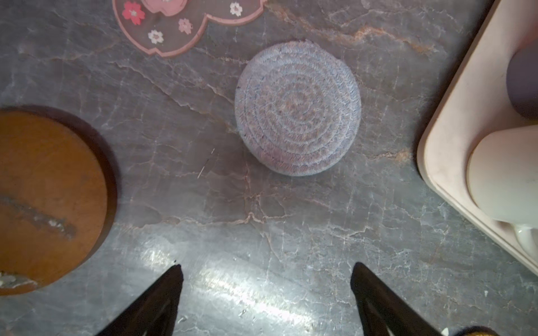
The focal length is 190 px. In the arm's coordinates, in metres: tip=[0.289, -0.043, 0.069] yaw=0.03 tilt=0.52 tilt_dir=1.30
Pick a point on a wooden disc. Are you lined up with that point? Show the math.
Wooden disc: pixel (53, 184)
Where the gripper would land: (252, 235)
Gap right in the image ≈ -0.131 m
Gap up in the image ≈ 0.042 m
Image right, in the arm's axes = (cos(yaw), sin(yaw)) = (cos(0.03), sin(0.03)) = (1.000, 0.030)
Image up, in the arm's axes = (-sin(yaw), cos(yaw)) = (-0.030, 1.000)
Move = gap right × image right + gap up × image up = -0.131 × (1.000, 0.030) + 0.042 × (-0.030, 1.000) = (-0.132, 0.038) m
New position = tip + move = (0.289, -0.043) + (-0.132, 0.038) = (0.157, -0.005) m
Distance to move = √((-0.132)² + 0.038²) = 0.137 m
Lined up (within 0.02 m)? 0.137 ≥ 0.02, so no
